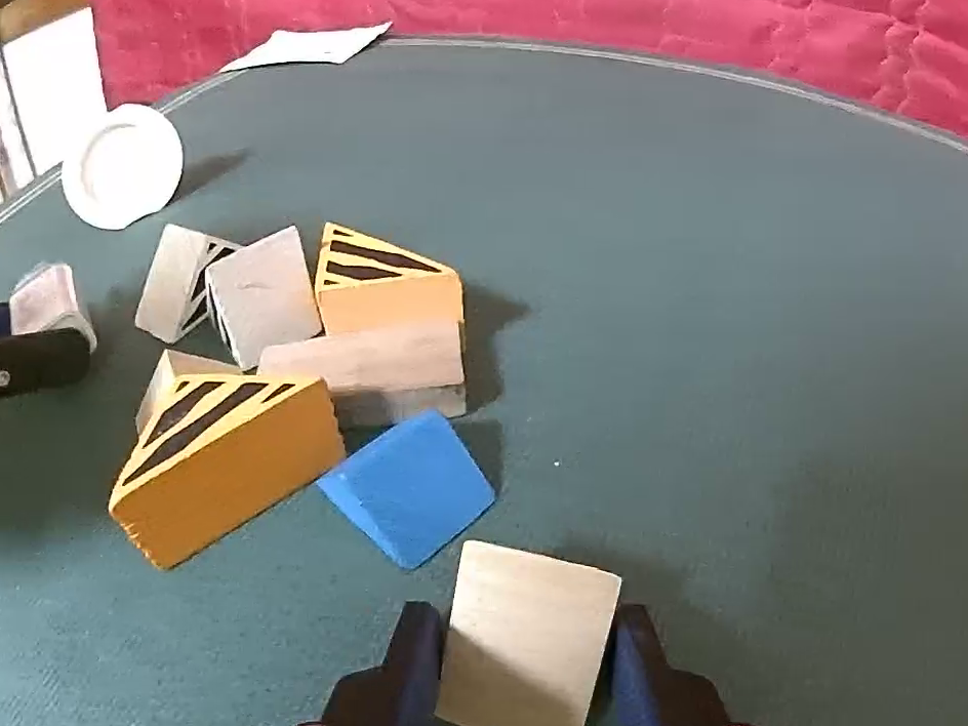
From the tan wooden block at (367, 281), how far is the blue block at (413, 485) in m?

0.062 m

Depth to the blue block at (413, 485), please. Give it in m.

0.143 m

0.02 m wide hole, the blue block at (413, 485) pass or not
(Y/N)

N

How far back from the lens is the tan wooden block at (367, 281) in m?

0.167 m

